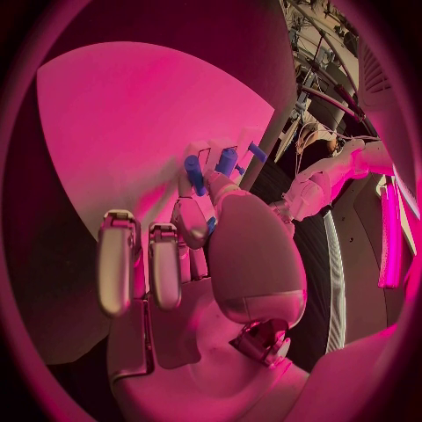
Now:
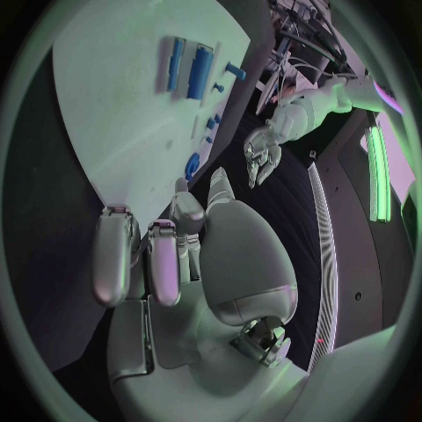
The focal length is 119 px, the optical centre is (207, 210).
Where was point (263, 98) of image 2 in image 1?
[282, 146]
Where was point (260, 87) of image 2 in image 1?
[281, 136]
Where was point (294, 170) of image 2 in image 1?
[309, 220]
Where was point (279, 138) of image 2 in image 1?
[293, 217]
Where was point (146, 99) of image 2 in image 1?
[169, 203]
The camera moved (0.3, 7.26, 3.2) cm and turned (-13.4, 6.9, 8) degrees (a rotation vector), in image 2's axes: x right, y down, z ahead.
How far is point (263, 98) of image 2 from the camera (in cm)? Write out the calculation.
In image 1: (282, 146)
Lens distortion: too large to triangulate
Estimated depth ≈ 115.3 cm
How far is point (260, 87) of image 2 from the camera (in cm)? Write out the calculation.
In image 1: (281, 136)
Lens distortion: too large to triangulate
Estimated depth ≈ 101.0 cm
